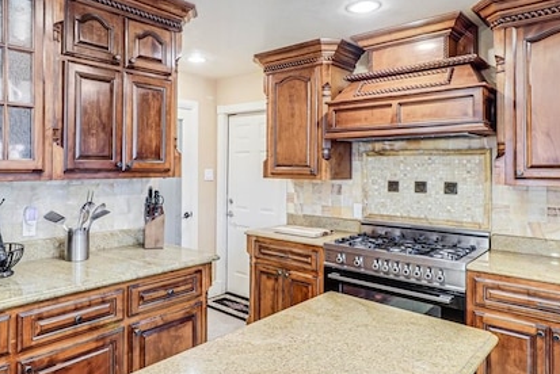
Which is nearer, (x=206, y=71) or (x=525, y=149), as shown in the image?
(x=525, y=149)

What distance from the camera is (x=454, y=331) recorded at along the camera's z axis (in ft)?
5.12

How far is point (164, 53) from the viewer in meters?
2.62

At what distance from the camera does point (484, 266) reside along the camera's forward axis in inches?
102

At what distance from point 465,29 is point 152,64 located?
81.7 inches

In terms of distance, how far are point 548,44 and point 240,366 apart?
8.14ft

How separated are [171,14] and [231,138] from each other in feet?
7.09

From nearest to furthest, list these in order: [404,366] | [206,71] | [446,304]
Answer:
[404,366]
[446,304]
[206,71]

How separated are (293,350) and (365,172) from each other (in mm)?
2472

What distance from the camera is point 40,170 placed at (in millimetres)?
1996

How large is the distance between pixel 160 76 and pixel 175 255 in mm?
1096

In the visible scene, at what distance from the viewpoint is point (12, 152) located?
1906mm

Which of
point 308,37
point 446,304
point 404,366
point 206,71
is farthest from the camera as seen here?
point 206,71

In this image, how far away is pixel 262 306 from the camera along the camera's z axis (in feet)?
11.9

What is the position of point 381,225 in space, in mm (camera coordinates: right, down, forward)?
(783, 300, 3515)

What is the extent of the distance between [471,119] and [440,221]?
85 centimetres

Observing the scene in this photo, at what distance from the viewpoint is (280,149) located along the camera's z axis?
12.0 ft

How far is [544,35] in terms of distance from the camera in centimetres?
259

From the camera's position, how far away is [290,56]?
353 centimetres

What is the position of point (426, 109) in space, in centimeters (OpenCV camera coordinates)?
(93, -51, 291)

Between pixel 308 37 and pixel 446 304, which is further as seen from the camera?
pixel 308 37

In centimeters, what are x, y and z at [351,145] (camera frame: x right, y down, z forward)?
(59, -35, 371)

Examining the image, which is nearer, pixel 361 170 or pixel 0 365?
pixel 0 365
